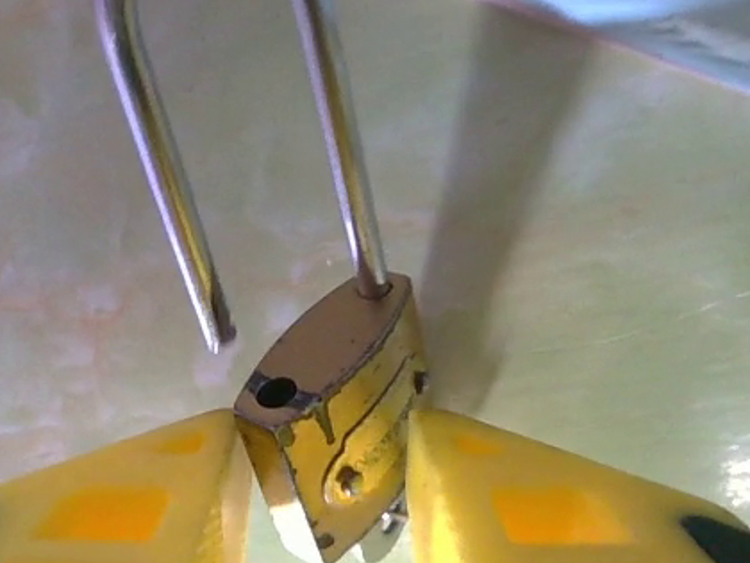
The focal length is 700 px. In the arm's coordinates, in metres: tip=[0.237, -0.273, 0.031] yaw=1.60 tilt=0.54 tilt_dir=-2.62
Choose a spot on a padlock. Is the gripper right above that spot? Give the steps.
Padlock: at (322, 410)
Going straight down, the gripper lands at: (327, 401)
Gap right in the image ~ 0.003 m
Gap up in the image ~ 0.004 m
Image right, in the arm's axes = (cos(yaw), sin(yaw)) = (cos(1.60), sin(1.60)) = (-0.029, 1.000)
Image up, in the arm's axes = (-sin(yaw), cos(yaw)) = (-1.000, -0.029)
Move = gap right * image right + gap up * image up = 0.003 * (-0.029, 1.000) + 0.004 * (-1.000, -0.029) = (-0.004, 0.003) m
New position = tip + move = (0.237, -0.273) + (-0.004, 0.003) = (0.233, -0.270) m
Distance to move = sqrt((-0.004)**2 + 0.003**2) = 0.005 m
Lined up (within 0.02 m)? 0.005 < 0.02, so yes
